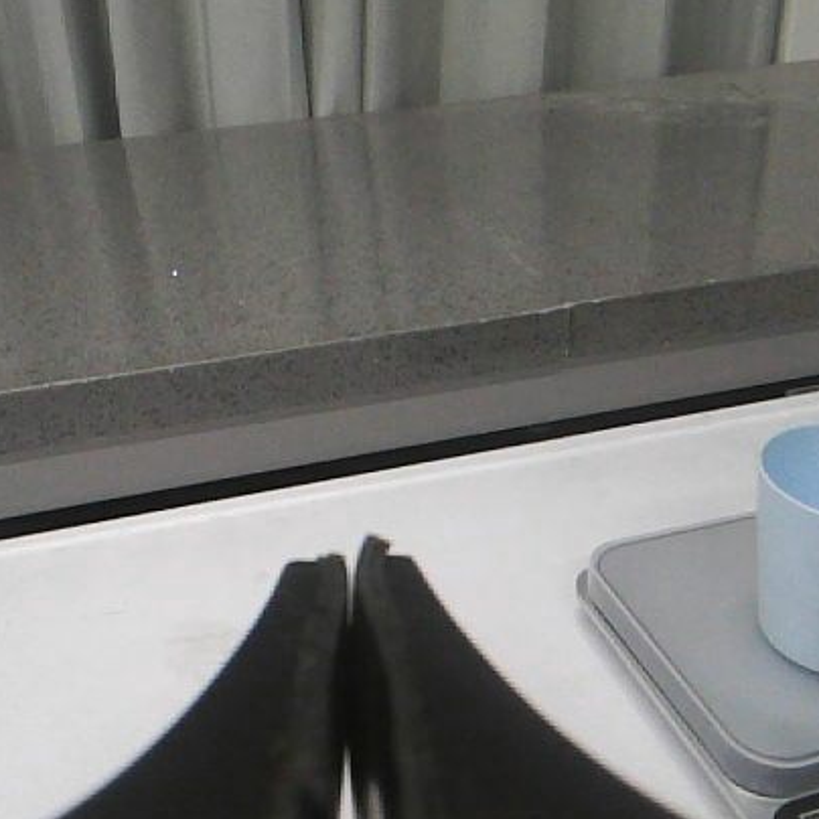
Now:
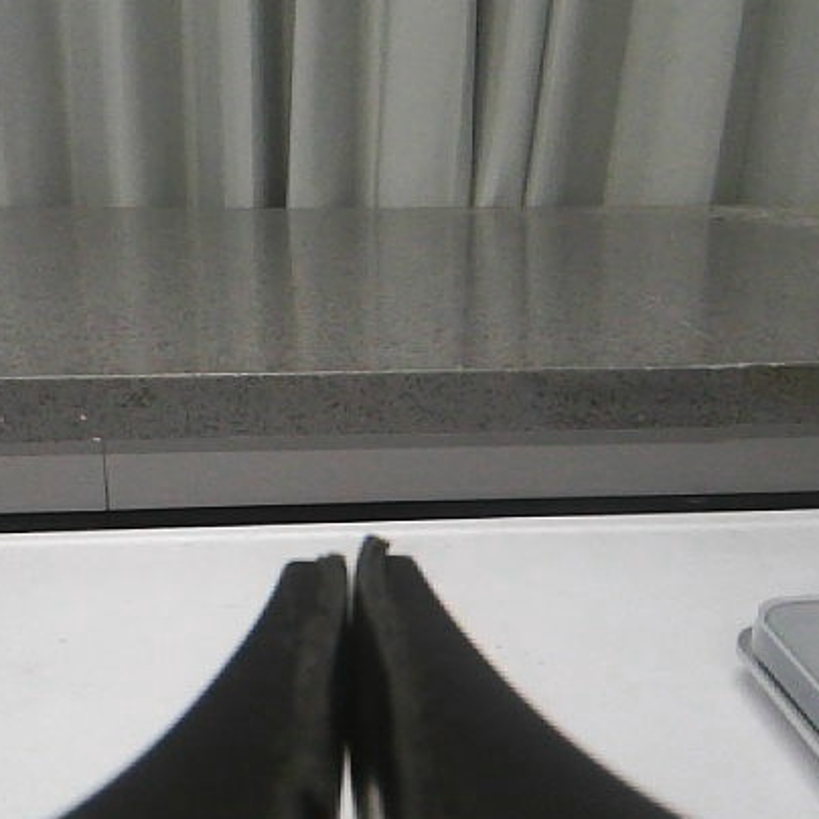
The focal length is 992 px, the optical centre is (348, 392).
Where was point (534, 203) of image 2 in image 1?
[372, 108]
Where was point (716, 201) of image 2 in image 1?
[547, 88]
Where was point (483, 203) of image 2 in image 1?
[322, 113]
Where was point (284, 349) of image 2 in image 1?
[133, 339]
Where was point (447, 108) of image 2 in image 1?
[272, 18]
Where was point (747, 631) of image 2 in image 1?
[583, 574]
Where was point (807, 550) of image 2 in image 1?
[639, 468]
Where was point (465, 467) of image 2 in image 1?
[323, 432]
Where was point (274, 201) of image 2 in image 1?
[107, 131]
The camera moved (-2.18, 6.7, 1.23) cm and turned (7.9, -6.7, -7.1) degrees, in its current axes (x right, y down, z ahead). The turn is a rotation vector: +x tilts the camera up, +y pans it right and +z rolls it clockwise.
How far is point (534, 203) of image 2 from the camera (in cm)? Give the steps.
In image 1: (372, 108)
Lens distortion: small
Corrected for the turn = (372, 108) rotated by (-7.9, 6.7, 7.1) degrees = (513, 261)
Parallax in y = 261 − 203 = 58 px
Pixels from centre = 261 − 392 = -131 px
Depth = (focal length × move down − pixels from centre × move ahead) / parallax = (992 × 6.7 − (-131) × 1.23) / 58 = (6646.4 − (-161.13)) / 58 = 6807.53 / 58 = 117.4 cm
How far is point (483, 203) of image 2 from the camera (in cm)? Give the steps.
In image 1: (322, 113)
Lens distortion: small
Corrected for the turn = (322, 113) rotated by (-7.9, 6.7, 7.1) degrees = (463, 261)
Parallax in y = 261 − 203 = 58 px
Pixels from centre = 261 − 392 = -131 px
Depth = (focal length × move down − pixels from centre × move ahead) / parallax = (992 × 6.7 − (-131) × 1.23) / 58 = (6646.4 − (-161.13)) / 58 = 6807.53 / 58 = 117.4 cm
